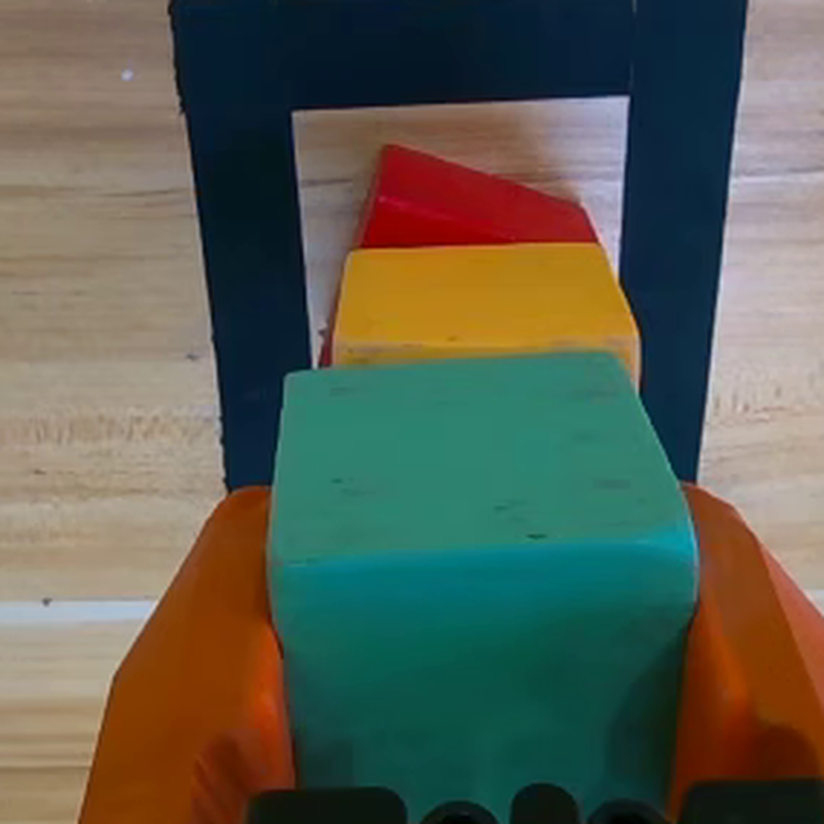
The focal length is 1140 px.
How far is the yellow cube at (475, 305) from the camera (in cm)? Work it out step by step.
Actual size ~ 4.0 cm
Edge pixels: (338, 298), (632, 313)
Apparent size = sqrt((632 - 338)**2 + (313 - 298)**2) = 294 px
Distance = focal length * actual size / apparent size = 1140 * 4.0 / 294 = 15.5 cm
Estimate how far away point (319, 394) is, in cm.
12.7
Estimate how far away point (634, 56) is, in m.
0.20
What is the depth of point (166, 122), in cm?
21.3
